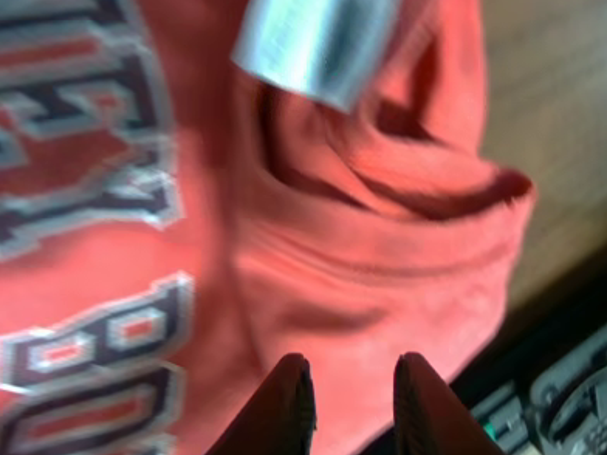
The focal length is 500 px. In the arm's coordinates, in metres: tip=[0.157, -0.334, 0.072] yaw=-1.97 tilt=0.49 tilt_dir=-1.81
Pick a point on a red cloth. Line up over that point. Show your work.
Red cloth: at (313, 239)
Where the gripper would land: (251, 245)
Gap right in the image ≈ 0.017 m
Gap up in the image ≈ 0.002 m
Image right, in the arm's axes = (cos(yaw), sin(yaw)) = (cos(-1.97), sin(-1.97)) = (-0.389, -0.921)
Image up, in the arm's axes = (-sin(yaw), cos(yaw)) = (0.921, -0.389)
Move = gap right · image right + gap up · image up = 0.017 · (-0.389, -0.921) + 0.002 · (0.921, -0.389) = (-0.005, -0.016) m
Target = tip + move = (0.157, -0.334) + (-0.005, -0.016) = (0.152, -0.350) m
Distance to move = √((-0.005)² + (-0.016)²) = 0.017 m
Lined up before moving (within 0.02 m)? 0.017 < 0.02, so yes
